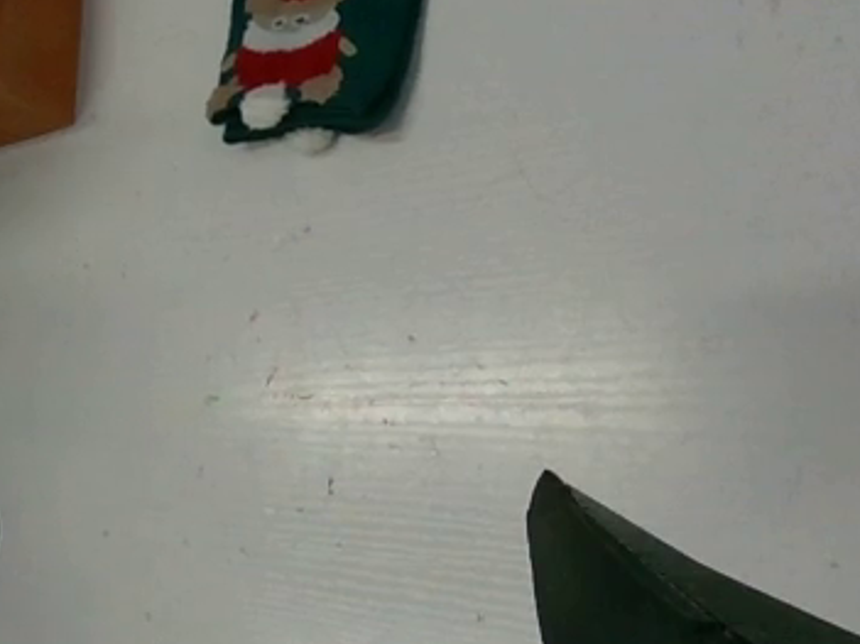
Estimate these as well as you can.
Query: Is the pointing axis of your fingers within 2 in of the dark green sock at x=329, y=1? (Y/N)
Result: N
